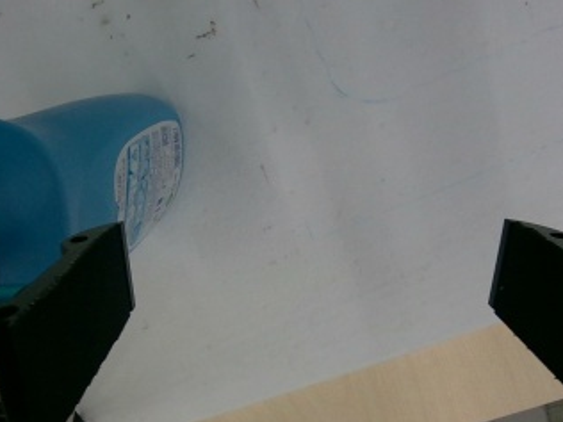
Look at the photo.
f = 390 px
straight-line distance point (389, 394) to point (205, 157) (centimetres) = 24
distance camera to point (389, 394) (centimetres) = 32
point (22, 91) distance from point (284, 211) (centimetres) = 19
farther of point (205, 157) and point (141, 113) = point (205, 157)
point (284, 211) depth estimate (centimetres) = 28
point (18, 111) depth value (centimetres) = 25
